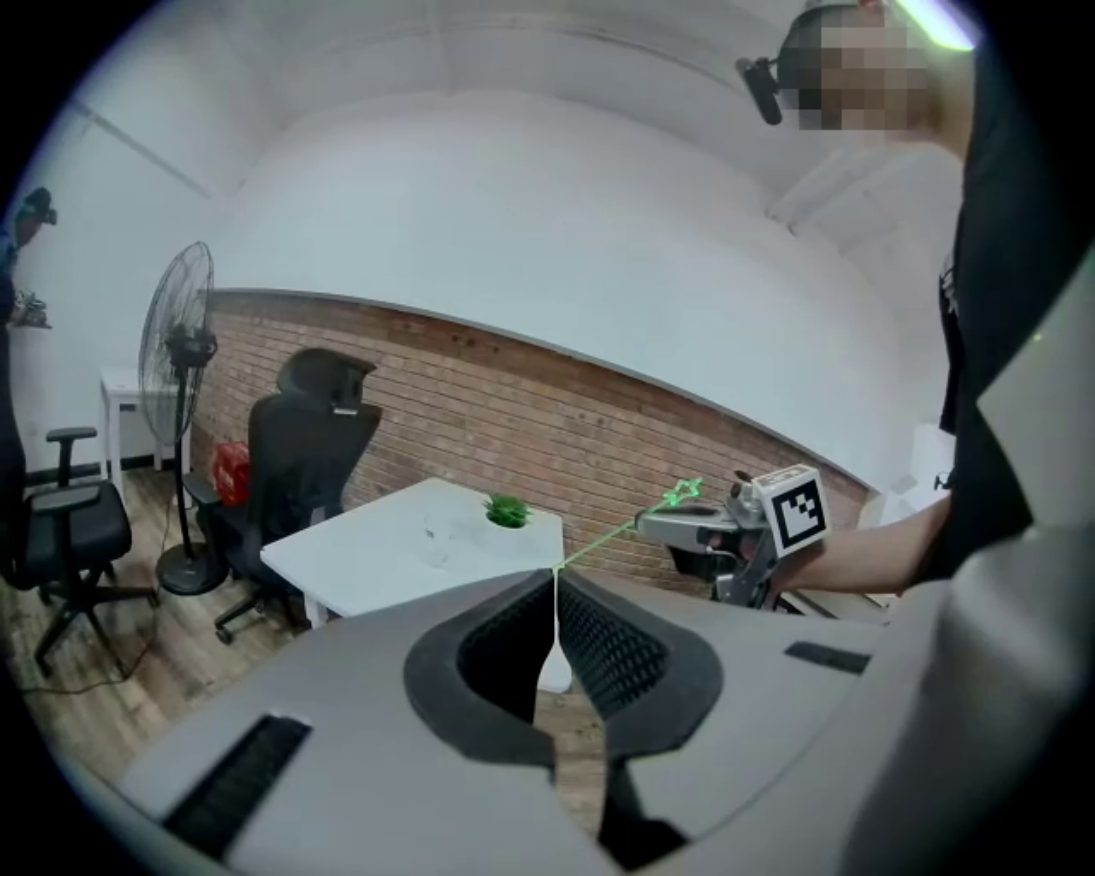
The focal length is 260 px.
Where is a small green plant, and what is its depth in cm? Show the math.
Location: (507, 512)
Endpoints: (486, 511), (529, 511)
Apparent size = 529 − 486 = 43 px
True size ≈ 11.2 cm
Distance from the camera = focal length × true size / apparent size = 260 × 11.2 / 43 = 67.7 cm
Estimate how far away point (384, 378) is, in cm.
107.5
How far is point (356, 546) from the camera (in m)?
0.47
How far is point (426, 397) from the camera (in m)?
1.09
